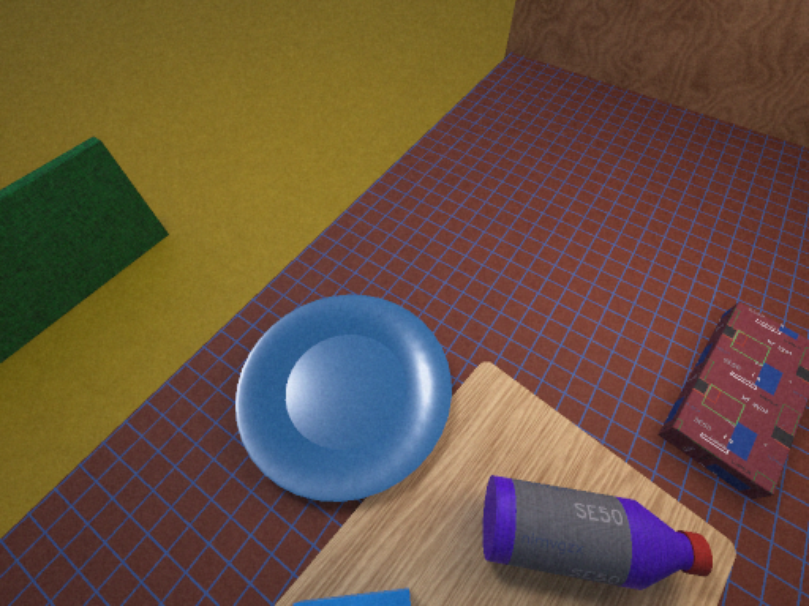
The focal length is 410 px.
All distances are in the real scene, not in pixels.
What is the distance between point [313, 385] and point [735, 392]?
42 cm

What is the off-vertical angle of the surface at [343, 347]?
90 degrees

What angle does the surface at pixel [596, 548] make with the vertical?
68 degrees

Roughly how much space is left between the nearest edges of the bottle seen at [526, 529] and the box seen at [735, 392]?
8 cm

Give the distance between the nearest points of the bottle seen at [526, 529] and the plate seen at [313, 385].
6 cm

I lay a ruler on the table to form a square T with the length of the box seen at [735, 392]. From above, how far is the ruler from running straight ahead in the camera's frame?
49 degrees

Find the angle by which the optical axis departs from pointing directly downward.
32 degrees

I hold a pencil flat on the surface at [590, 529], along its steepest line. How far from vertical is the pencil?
90 degrees

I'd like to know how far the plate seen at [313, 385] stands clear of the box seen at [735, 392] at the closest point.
21 cm

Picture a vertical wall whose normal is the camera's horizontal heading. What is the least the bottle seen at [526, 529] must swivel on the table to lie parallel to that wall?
9 degrees

